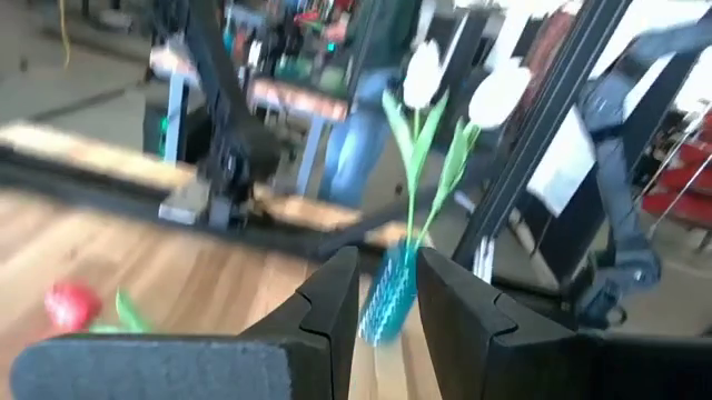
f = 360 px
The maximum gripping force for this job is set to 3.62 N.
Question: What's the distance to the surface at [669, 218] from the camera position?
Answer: Approx. 3962 millimeters

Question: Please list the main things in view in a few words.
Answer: Gripper fingers, vase, two flowers, red object, wooden table, robot arms, person

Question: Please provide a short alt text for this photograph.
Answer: A robot gripper is positioned around a vase of artificial-looking tulips on a wooden table in a cluttered workshop.

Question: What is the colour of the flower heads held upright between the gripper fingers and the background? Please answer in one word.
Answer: White

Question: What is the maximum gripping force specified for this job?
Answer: The maximum gripping force is 3.62 N.

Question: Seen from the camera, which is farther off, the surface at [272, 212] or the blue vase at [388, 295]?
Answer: The surface at [272, 212]

